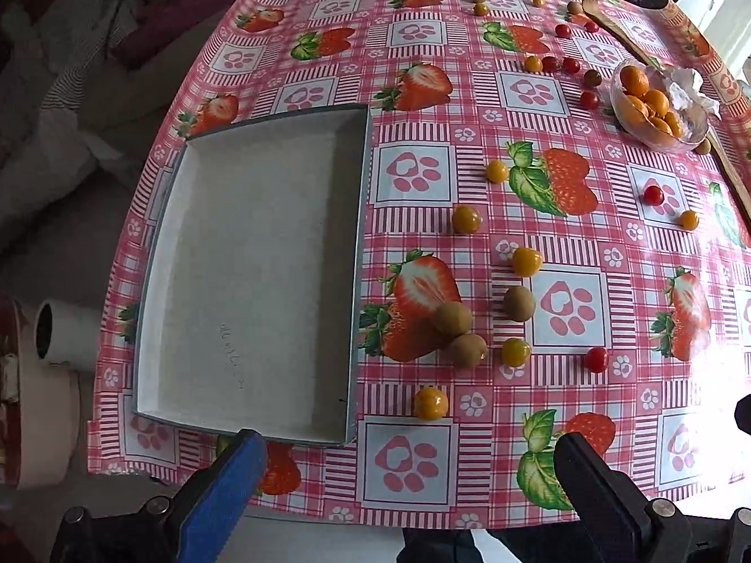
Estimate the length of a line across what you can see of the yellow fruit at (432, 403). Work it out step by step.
Real size: about 2.4 cm
Endpoints: (413, 403), (448, 403)
Size in pixels = 448 - 413 = 35 px
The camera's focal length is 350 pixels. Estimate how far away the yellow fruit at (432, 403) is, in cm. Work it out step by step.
Depth = focal length * real size / size in pixels = 350 * 2.4 / 35 = 24.0 cm
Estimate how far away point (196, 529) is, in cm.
6.1
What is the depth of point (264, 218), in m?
0.283
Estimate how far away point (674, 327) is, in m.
0.242
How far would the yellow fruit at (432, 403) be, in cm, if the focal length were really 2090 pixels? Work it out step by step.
Depth = focal length * real size / size in pixels = 2090 * 2.4 / 35 = 143.3 cm
